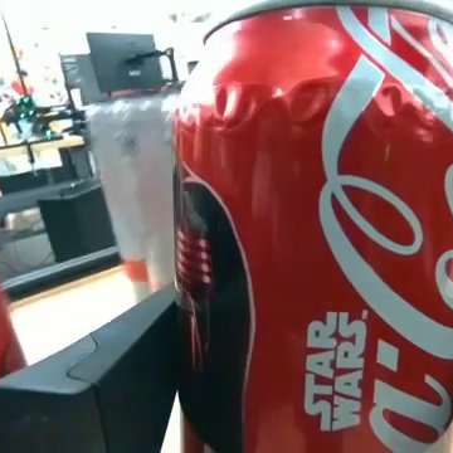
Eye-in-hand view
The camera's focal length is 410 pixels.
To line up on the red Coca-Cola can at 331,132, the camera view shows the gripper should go up.
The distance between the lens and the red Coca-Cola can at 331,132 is 67 mm.
